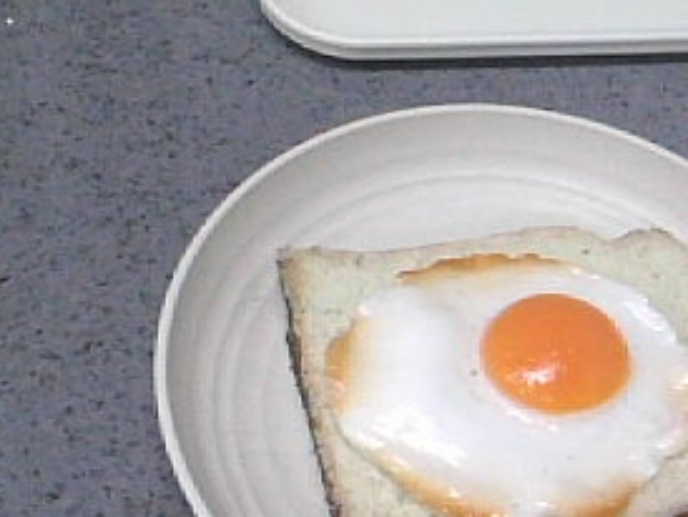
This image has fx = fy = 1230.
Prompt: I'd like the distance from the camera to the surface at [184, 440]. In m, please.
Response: That's 0.313 metres.

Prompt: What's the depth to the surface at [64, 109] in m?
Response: Close to 0.416 metres.

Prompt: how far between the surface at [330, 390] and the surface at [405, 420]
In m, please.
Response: About 0.023 metres apart.

